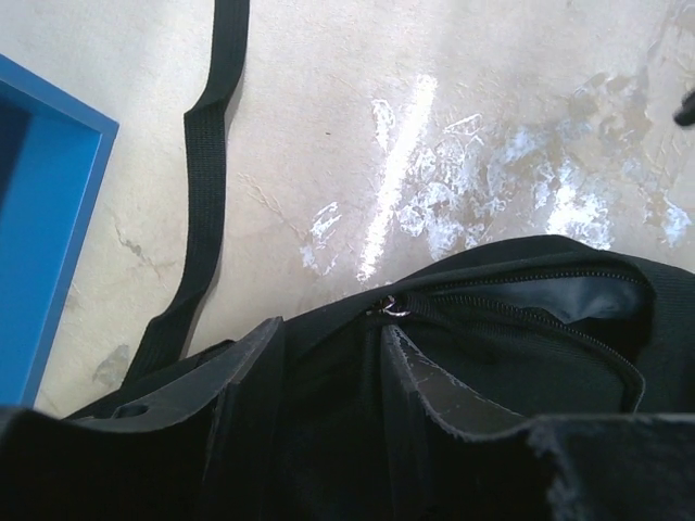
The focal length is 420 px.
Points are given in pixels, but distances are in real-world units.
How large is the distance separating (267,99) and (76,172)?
14.0 centimetres

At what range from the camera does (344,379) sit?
0.16 meters

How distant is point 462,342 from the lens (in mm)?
157

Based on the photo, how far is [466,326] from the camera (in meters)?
0.16

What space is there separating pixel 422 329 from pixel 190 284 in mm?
185

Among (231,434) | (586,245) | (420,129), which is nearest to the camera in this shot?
(231,434)

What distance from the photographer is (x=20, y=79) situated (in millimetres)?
221

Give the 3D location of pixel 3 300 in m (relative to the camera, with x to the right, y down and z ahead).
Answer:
(-0.240, 0.025, 0.286)

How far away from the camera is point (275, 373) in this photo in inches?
4.86

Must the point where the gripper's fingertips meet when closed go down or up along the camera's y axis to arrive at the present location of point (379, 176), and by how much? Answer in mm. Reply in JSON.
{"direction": "up", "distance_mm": 81}

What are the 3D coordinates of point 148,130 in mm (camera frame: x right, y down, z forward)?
(-144, -93, 294)

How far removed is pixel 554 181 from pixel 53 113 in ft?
1.03

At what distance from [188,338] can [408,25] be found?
0.831 feet

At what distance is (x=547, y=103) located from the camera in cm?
26.3

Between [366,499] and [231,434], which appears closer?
[231,434]

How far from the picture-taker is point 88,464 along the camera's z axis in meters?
0.04

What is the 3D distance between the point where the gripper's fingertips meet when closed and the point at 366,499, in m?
0.06

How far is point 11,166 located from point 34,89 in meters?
0.09

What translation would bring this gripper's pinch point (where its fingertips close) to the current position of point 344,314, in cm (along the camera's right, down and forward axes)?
(0.5, -0.6, 0.9)

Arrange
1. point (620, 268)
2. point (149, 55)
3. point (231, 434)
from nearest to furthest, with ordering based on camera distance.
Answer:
1. point (231, 434)
2. point (620, 268)
3. point (149, 55)

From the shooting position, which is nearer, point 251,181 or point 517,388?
point 517,388

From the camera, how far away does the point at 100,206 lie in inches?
11.58

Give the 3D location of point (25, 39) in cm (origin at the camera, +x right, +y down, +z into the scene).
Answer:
(-24.3, -16.6, 31.0)

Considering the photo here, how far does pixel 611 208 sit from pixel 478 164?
0.277 ft

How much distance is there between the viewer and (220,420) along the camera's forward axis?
2.89 inches

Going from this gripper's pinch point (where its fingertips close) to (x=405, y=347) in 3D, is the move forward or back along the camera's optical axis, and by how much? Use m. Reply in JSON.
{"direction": "back", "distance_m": 0.031}

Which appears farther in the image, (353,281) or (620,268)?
(353,281)
